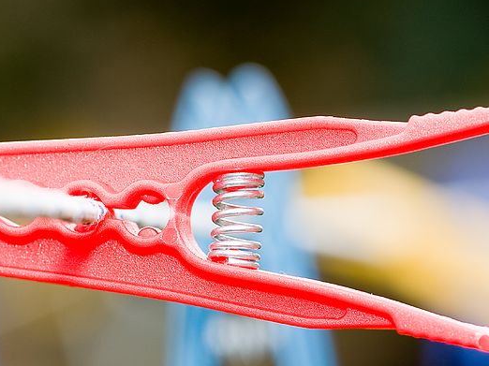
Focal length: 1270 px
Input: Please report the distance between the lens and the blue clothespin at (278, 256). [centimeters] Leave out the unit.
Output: 25.0
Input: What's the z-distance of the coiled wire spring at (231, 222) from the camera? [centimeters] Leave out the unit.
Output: 14.3
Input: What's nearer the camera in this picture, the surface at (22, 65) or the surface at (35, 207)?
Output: surface at (35, 207)
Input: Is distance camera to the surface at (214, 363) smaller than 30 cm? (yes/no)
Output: yes
